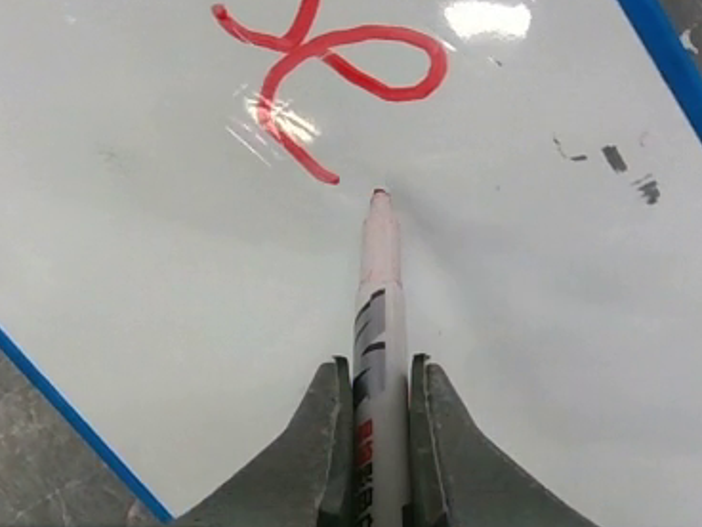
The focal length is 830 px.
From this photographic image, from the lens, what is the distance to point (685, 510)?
0.668ft

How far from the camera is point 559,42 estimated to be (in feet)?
0.53

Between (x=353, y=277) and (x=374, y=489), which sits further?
(x=353, y=277)

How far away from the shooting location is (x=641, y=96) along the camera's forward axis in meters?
0.16

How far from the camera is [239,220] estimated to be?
0.688ft

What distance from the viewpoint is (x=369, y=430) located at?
0.13 metres

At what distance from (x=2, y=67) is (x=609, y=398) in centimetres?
17.1

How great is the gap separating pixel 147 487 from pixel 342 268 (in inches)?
4.75

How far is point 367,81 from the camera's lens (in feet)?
0.59

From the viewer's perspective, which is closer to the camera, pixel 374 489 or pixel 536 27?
pixel 374 489

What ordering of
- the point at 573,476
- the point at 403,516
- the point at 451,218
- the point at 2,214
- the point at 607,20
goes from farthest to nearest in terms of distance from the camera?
the point at 2,214 → the point at 573,476 → the point at 451,218 → the point at 607,20 → the point at 403,516

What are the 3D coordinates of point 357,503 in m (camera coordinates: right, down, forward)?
(0.001, 0.033, 0.114)

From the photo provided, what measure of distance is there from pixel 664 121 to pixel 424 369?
0.238 ft

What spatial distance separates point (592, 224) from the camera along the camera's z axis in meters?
0.18

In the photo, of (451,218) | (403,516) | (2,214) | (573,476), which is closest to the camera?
(403,516)

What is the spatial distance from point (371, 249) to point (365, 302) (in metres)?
0.01

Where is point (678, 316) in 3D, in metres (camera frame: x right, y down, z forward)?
(0.073, 0.012, 0.180)

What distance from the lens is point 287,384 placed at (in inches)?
9.10

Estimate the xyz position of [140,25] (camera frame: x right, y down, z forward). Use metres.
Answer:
(-0.048, -0.054, 0.193)

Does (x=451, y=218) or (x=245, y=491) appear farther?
(x=451, y=218)

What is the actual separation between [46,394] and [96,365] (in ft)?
0.08

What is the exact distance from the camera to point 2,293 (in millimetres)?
253

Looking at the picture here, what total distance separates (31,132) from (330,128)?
84 millimetres
